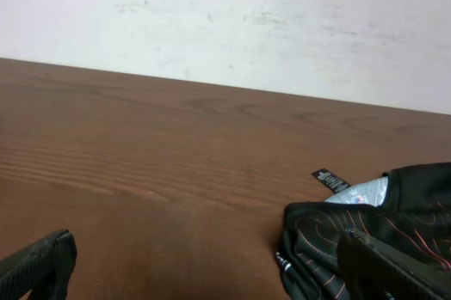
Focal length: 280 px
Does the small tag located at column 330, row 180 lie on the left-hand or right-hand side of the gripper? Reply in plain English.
With the gripper as reference, the small tag located at column 330, row 180 sits to the right.
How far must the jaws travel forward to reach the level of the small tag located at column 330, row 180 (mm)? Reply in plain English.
Only counting the approach direction, the small tag located at column 330, row 180 is forward of the fingertip plane by 252 millimeters.
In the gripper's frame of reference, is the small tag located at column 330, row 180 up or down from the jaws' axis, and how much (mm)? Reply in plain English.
The gripper's vertical error to the small tag located at column 330, row 180, expressed in its own frame, is 138 millimeters down.
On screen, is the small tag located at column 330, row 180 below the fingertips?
No.
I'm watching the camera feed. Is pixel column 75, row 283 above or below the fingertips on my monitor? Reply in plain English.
Pixel column 75, row 283 appears below the fingertips in the picture.
